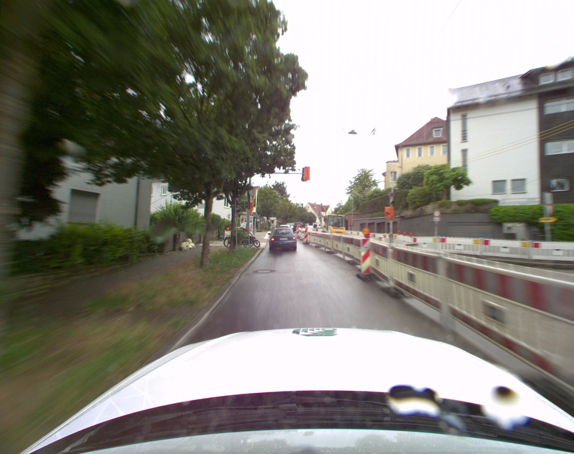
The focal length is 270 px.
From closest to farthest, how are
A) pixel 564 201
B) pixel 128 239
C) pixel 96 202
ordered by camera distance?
pixel 128 239 → pixel 96 202 → pixel 564 201

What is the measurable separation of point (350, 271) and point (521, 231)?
1527cm

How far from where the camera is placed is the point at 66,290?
7.00 m

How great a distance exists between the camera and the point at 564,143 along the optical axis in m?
16.3

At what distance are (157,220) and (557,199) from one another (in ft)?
86.3

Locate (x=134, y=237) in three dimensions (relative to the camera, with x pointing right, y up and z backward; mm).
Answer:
(-6047, -401, -11547)

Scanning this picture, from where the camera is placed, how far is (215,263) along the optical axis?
9.18 meters

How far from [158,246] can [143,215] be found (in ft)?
6.25

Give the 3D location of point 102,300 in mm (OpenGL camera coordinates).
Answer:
(-3482, -1375, -5544)

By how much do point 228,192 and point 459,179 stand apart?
15.2 meters

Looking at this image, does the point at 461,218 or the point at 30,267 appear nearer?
the point at 30,267

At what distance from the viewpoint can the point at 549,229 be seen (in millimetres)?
14135

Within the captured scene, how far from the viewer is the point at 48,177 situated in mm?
6852

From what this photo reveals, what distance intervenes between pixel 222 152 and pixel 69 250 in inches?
211

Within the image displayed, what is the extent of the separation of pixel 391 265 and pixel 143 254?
1058 cm

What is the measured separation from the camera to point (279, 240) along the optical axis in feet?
53.3

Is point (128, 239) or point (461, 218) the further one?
point (461, 218)

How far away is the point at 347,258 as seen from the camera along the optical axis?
481 inches

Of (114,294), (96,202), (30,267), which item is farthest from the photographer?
(96,202)

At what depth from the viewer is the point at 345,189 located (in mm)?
59779

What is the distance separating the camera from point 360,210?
34282 mm

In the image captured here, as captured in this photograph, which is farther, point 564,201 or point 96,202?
point 564,201

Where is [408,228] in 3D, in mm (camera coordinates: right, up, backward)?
(9806, -97, -20932)
